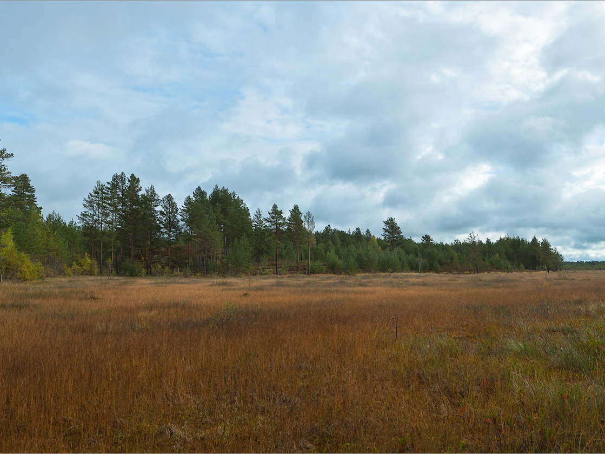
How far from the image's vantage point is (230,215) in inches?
2710

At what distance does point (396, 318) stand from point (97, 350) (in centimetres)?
695

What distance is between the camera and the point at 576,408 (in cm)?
322

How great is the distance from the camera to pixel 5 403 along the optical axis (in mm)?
4447

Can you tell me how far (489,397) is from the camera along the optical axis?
392cm

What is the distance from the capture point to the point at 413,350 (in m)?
6.21

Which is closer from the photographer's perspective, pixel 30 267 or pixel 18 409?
pixel 18 409

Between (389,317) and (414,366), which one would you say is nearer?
(414,366)

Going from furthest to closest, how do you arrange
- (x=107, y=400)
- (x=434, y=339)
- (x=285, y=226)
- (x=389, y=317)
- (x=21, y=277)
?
(x=285, y=226) > (x=21, y=277) > (x=389, y=317) > (x=434, y=339) > (x=107, y=400)

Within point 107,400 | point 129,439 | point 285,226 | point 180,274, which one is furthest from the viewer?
point 285,226

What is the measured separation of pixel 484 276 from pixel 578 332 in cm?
5010

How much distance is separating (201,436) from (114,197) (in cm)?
6707

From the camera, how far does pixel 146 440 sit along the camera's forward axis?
3.55 m

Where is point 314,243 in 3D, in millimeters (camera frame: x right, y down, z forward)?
(2883, 3335, 64939)

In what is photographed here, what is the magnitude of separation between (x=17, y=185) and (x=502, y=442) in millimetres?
63701

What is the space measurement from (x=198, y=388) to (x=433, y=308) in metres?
10.2

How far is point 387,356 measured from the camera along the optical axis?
5.88 m

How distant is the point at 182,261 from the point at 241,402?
61401 mm

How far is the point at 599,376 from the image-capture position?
4368 mm

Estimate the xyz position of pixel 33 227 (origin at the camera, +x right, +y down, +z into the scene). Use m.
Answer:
(-34.37, 0.04, 44.95)

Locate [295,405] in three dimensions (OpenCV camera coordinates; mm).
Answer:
(-57, 2238, 4051)

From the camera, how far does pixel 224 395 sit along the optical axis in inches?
177

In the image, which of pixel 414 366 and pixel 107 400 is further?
pixel 414 366
